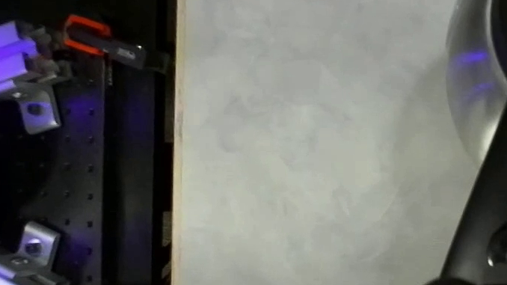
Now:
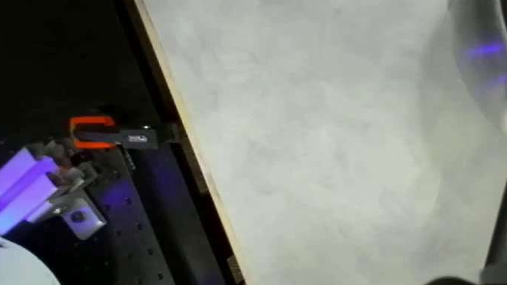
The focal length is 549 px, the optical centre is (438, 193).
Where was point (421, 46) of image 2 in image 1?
[424, 64]
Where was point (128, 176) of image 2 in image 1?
[102, 90]
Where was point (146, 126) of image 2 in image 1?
[139, 46]
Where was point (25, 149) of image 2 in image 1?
[12, 23]
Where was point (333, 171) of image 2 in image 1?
[300, 151]
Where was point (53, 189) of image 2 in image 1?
[23, 71]
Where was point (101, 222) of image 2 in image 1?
[55, 123]
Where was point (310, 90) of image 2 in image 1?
[308, 68]
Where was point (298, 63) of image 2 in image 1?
[306, 40]
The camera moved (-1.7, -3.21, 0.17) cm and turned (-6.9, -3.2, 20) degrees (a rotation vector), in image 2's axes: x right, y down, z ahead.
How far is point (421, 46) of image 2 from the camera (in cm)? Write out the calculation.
In image 1: (424, 64)
Lens distortion: small
Without the rotation = (424, 64) rotated by (6.9, 3.2, -20) degrees = (398, 1)
Shift in y = 1 - 46 = -45 px
Pixels from centre = 1 - 193 = -192 px
Depth = (focal length · move down - pixels from centre · move ahead) / shift = (549 · (-3.21) - (-192) · 0.17) / (-45) = (-1762.29 - (-32.64)) / (-45) = -1729.65 / (-45) = 38.4 cm
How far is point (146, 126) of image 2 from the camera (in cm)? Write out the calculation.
In image 1: (139, 46)
Lens distortion: small
Without the rotation = (139, 46) rotated by (6.9, 3.2, -20) degrees = (126, 87)
Shift in y = 87 - 126 = -39 px
Pixels from centre = 87 - 193 = -106 px
Depth = (focal length · move down - pixels from centre · move ahead) / shift = (549 · (-3.21) - (-106) · 0.17) / (-39) = (-1762.29 - (-18.02)) / (-39) = -1744.27 / (-39) = 44.7 cm
